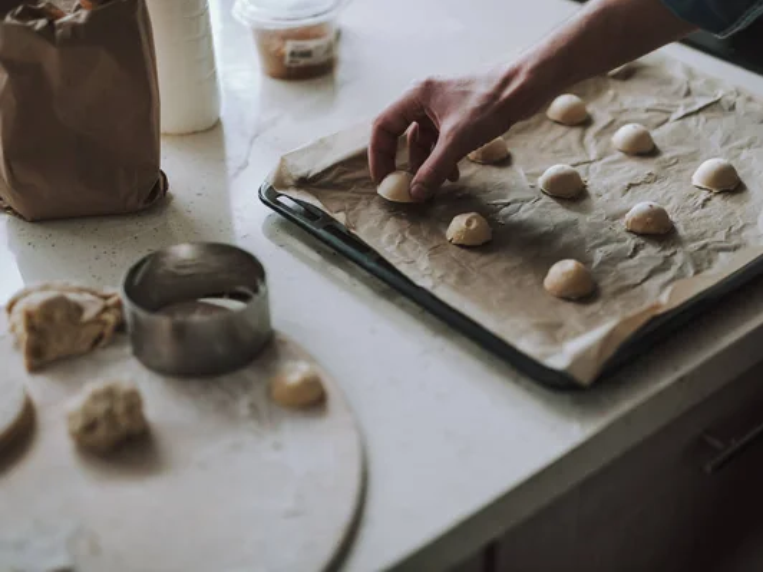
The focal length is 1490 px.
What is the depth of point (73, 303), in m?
0.968
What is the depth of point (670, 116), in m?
1.266
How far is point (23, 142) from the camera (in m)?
1.055
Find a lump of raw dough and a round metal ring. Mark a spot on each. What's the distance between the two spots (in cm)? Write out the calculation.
Lump of raw dough: at (62, 321), depth ~ 96.1 cm
Round metal ring: at (197, 308), depth ~ 100.9 cm
Gap in the image plane ~ 8.0 cm
Depth gap = 100.9 - 96.1 = 4.8 cm
Total distance = sqrt(gap in the image plane**2 + depth gap**2) = sqrt(8.0**2 + 4.8**2) = 9.3 cm
